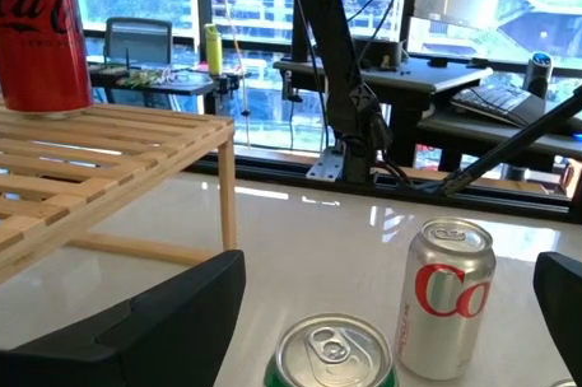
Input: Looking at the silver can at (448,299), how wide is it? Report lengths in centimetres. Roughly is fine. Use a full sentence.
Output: A gripper closing on the silver can at (448,299) needs an opening of about 6 centimetres.
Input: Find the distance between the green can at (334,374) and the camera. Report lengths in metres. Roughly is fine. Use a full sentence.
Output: The green can at (334,374) is at a depth of 0.18 metres.
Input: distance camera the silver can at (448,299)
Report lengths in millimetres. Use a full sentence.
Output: From where the picture was taken, the silver can at (448,299) is about 297 millimetres away.
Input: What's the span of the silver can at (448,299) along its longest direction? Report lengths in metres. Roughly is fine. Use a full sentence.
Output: Judging from the image, the silver can at (448,299) is about 0.13 metres long.
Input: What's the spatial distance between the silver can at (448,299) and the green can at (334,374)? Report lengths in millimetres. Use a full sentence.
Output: A string stretched from the silver can at (448,299) to the green can at (334,374) would measure 143 millimetres.
